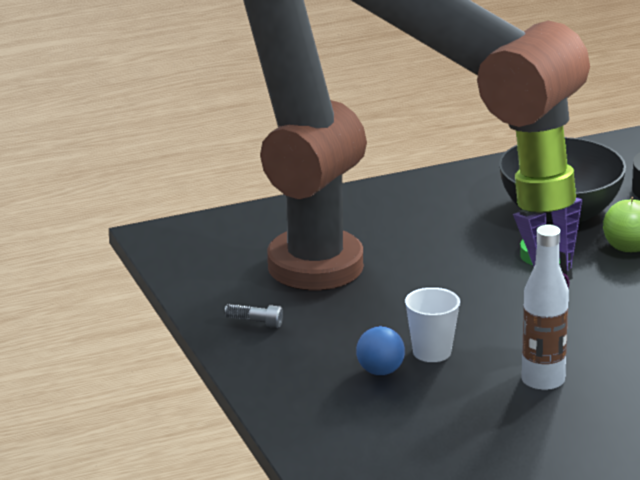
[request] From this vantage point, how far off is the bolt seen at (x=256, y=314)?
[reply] 3.56 metres
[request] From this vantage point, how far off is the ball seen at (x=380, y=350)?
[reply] 3.41 metres
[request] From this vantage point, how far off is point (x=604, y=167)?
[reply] 3.89 metres
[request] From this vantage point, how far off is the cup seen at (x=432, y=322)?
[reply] 3.44 metres
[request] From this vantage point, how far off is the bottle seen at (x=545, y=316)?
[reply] 3.36 metres
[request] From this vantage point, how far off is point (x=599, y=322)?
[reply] 3.57 metres
